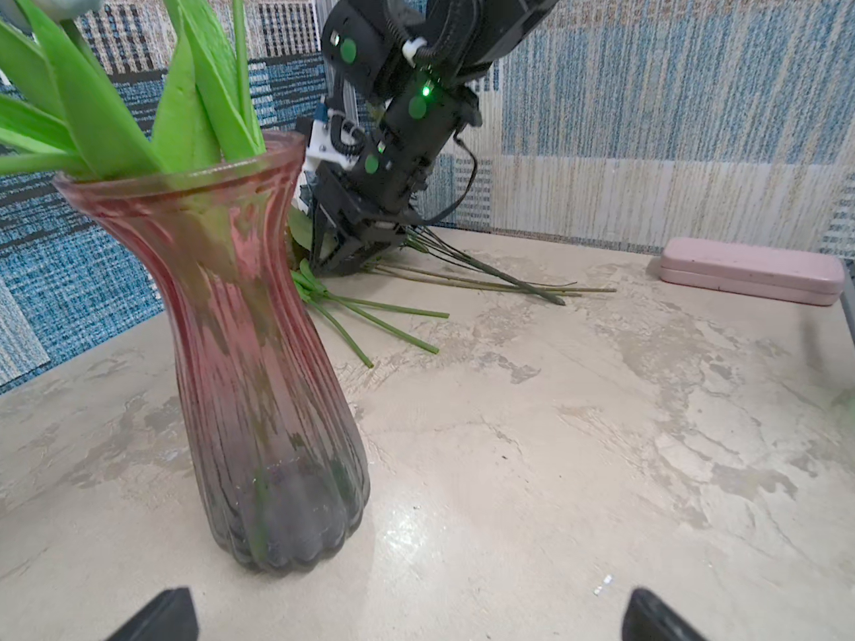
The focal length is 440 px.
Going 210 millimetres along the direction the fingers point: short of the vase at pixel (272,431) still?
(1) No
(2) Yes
(1)
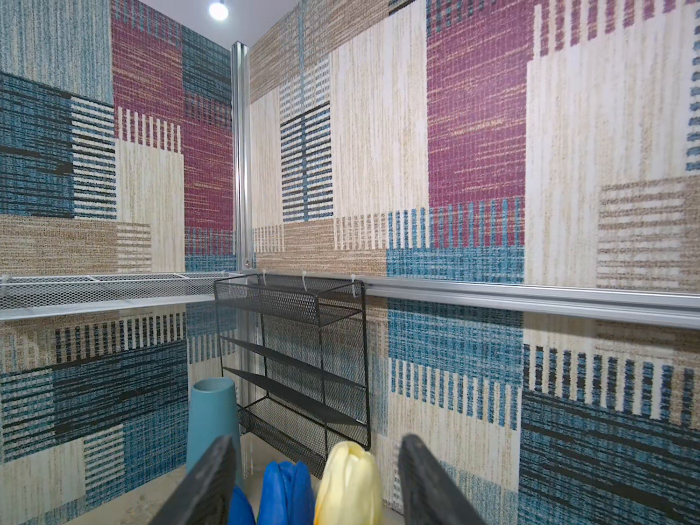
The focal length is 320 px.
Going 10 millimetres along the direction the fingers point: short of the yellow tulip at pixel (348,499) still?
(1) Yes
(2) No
(1)
